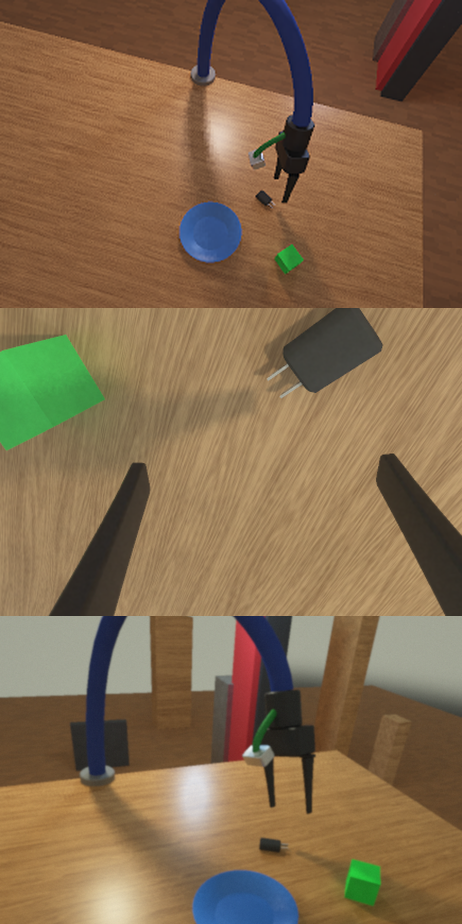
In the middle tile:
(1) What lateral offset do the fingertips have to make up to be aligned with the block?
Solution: 13.2 centimetres left or so.
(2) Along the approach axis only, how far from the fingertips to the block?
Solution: The block: 9.1 centimetres.
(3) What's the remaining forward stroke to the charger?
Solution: Still 6.8 centimetres.
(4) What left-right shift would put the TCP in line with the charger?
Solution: Best guess: 3.9 centimetres right.
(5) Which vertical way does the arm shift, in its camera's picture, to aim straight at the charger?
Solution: Camera frame says up.
